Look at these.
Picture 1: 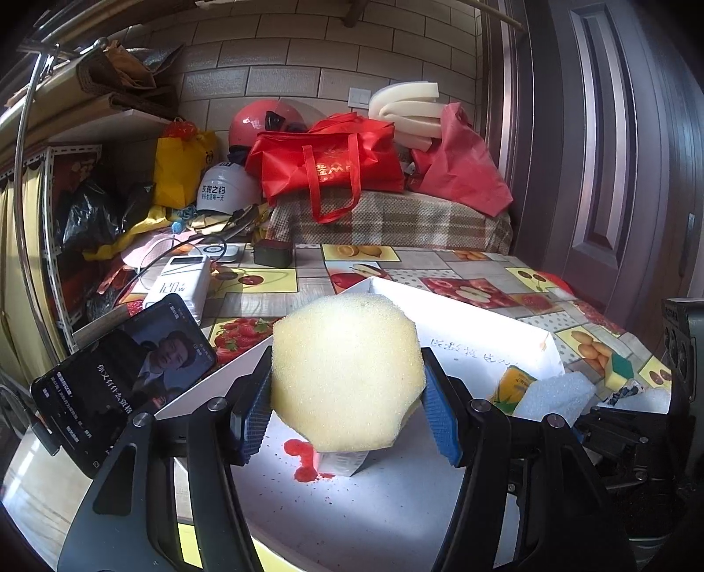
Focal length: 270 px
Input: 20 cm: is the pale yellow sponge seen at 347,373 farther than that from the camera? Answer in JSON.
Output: {"value": false}
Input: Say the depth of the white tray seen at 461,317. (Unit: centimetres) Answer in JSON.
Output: {"value_cm": 30.7}
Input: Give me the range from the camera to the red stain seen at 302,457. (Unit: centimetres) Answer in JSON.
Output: {"value_cm": 15.1}
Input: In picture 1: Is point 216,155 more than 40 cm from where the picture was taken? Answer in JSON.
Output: {"value": true}
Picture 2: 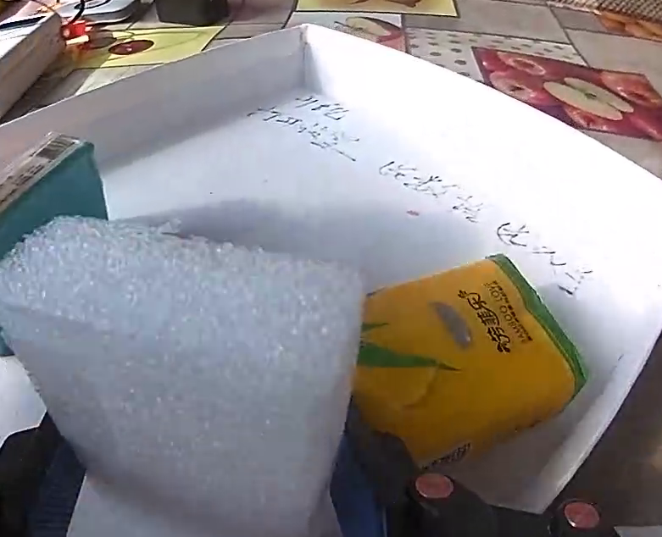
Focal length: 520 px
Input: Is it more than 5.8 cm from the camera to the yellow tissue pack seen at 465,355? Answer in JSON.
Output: {"value": true}
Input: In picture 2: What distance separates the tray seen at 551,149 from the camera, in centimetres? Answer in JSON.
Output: {"value_cm": 21.5}
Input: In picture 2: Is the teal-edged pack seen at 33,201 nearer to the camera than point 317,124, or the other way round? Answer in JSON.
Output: {"value": "teal-edged pack seen at 33,201"}
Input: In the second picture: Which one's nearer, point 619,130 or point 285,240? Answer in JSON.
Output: {"value": "point 285,240"}
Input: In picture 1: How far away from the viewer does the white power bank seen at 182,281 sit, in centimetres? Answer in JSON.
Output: {"value_cm": 28.5}
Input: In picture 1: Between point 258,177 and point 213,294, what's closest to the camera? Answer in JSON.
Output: {"value": "point 213,294"}
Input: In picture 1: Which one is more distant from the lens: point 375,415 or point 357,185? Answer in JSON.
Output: {"value": "point 357,185"}
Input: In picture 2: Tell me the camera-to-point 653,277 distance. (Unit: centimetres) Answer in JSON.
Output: {"value_cm": 18.7}
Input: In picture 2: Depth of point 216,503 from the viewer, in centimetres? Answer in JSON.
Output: {"value_cm": 10.3}
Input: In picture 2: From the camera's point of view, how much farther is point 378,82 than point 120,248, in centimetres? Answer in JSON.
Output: {"value_cm": 20.4}
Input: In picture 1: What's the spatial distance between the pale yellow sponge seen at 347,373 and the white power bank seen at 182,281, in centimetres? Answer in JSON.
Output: {"value_cm": 27.9}
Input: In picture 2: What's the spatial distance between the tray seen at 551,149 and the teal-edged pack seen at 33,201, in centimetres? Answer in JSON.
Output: {"value_cm": 20.9}
